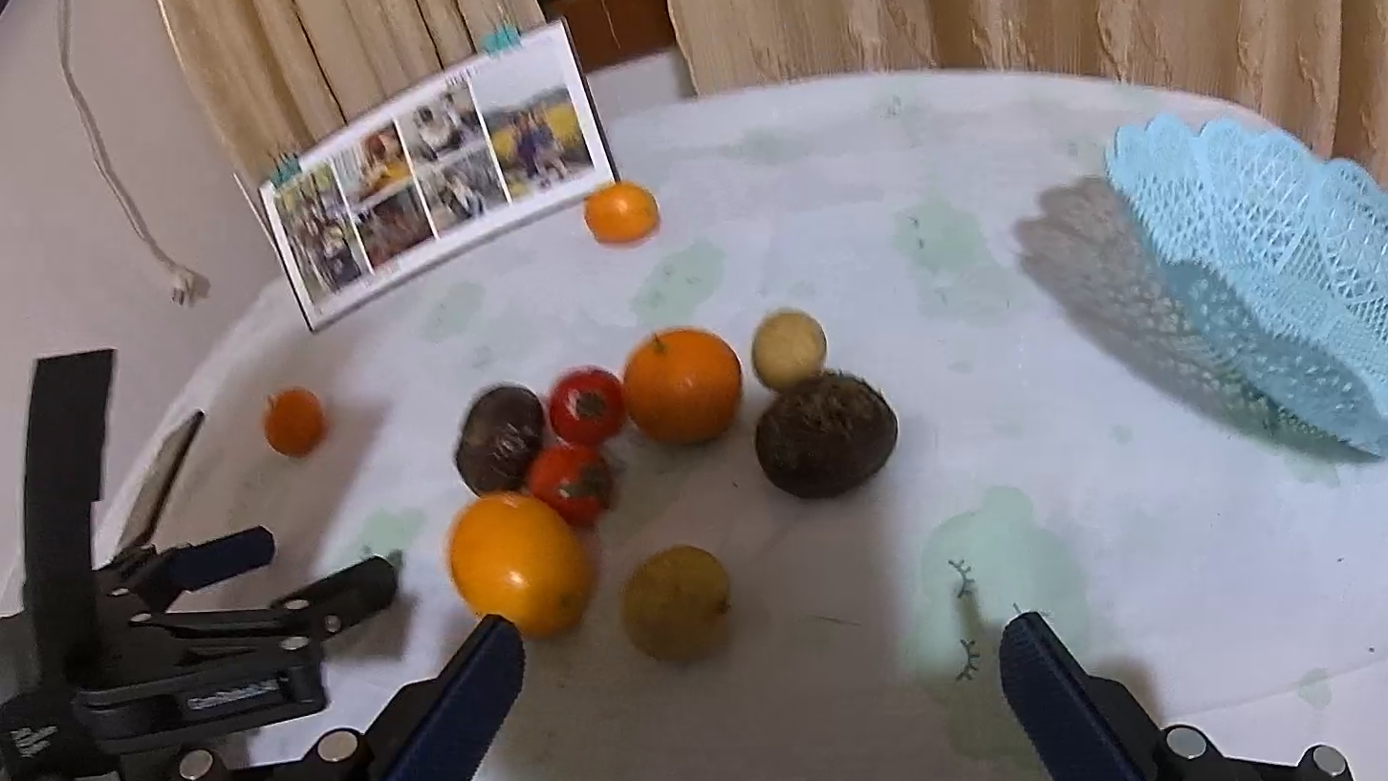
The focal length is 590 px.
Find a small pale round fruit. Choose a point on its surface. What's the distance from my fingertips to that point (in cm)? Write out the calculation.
Where the fingertips would meet: pixel (761, 617), depth ≈ 12.9 cm
Small pale round fruit: pixel (675, 607), depth ≈ 13.0 cm
Forward = object depth - fingertip depth = 13.0 - 12.9 = 0.1 cm
Right of the fingertips ≈ -2.0 cm
Down from the fingertips ≈ -0.2 cm
Distance = √(forward² + right² + down²) = √(0.1² + (-2.0)² + (-0.2)²) = 2.0 cm
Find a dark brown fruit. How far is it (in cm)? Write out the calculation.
Location: (829, 430)
Edge pixels: (763, 471), (886, 402)
Size in pixels = √((886 - 763)² + (471 - 402)²) = 141 px
Real size ≈ 3.9 cm
Depth = focal length · real size / size in pixels = 590 · 3.9 / 141 = 16.3 cm
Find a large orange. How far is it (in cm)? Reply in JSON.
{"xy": [515, 560], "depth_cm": 13.6}
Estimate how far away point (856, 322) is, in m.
0.217
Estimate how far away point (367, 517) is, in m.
0.206
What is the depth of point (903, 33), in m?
0.569
